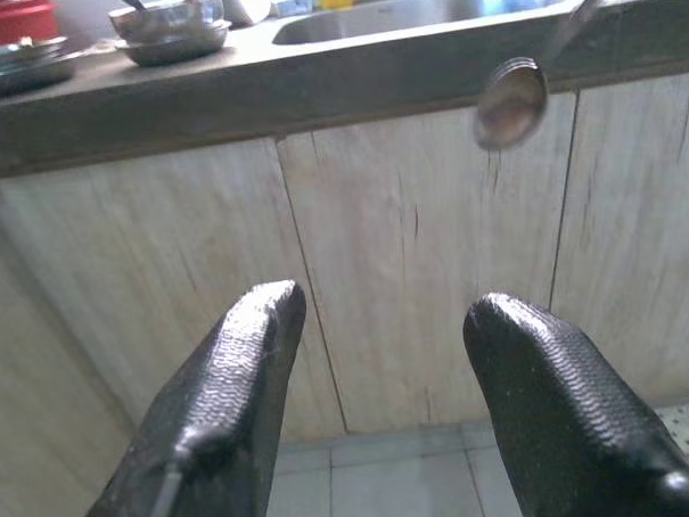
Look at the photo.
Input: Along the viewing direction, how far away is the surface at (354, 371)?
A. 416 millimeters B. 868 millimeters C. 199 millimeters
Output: B.
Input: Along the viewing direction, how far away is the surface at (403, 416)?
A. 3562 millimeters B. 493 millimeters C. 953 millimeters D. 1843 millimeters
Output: C.
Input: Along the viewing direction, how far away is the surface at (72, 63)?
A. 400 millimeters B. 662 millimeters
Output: B.
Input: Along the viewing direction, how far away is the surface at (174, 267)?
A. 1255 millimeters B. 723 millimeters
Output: B.
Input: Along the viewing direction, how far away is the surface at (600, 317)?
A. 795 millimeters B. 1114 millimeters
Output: A.
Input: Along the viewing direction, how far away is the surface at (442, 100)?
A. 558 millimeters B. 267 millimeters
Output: A.
